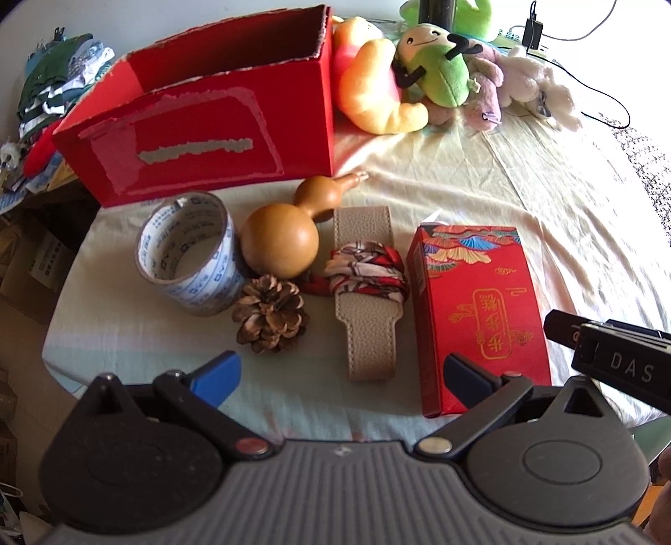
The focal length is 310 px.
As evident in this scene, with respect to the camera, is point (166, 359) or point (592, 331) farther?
point (166, 359)

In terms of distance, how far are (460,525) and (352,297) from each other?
17.1cm

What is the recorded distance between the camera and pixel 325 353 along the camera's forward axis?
21.9 centimetres

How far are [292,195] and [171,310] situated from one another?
0.151 m

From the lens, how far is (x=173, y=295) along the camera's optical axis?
199mm

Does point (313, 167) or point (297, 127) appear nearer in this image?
point (297, 127)

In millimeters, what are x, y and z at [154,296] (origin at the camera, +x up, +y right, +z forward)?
(-16, -173, 244)

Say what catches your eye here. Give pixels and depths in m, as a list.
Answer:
- red decorated carton (472, 306): 0.185 m
- brown gourd (285, 235): 0.206 m
- red patterned scarf (363, 273): 0.207 m
- tape roll (188, 252): 0.266 m
- open red cardboard box (209, 122): 0.218 m
- pine cone (269, 311): 0.195 m

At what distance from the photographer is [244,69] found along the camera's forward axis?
180mm

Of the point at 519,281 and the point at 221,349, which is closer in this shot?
the point at 519,281

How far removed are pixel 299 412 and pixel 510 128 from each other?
411 millimetres

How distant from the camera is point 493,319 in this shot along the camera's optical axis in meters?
0.181

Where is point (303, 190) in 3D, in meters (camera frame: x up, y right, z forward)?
(0.071, -0.034, 0.242)

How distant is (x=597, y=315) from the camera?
0.721 feet

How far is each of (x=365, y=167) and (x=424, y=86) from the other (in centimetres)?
11.5

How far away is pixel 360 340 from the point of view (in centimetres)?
19.0

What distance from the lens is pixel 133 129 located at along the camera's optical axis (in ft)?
0.684

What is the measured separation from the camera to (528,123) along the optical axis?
1.139ft
